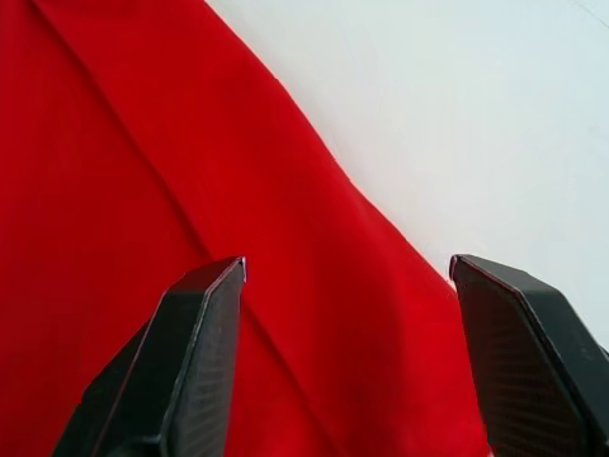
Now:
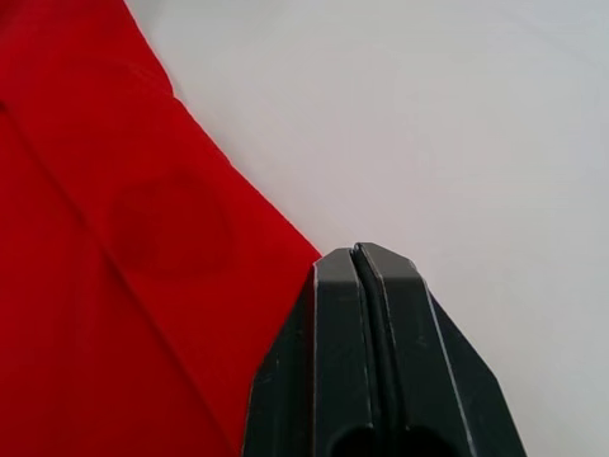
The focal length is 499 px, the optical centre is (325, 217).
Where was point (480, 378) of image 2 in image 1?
on the gripper
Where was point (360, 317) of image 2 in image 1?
on the gripper
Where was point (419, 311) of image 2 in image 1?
on the gripper
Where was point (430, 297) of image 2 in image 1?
on the gripper
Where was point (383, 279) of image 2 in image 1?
on the gripper
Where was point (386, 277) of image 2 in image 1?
on the gripper
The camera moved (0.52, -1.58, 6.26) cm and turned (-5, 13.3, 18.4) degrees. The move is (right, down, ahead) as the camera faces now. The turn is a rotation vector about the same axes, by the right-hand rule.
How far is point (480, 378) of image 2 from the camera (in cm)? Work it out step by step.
Match in image 1: it moves with the camera, so can't triangulate
Depth ≈ 6.1 cm
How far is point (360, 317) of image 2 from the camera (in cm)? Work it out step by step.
Match in image 1: it moves with the camera, so can't triangulate
Depth ≈ 6.7 cm
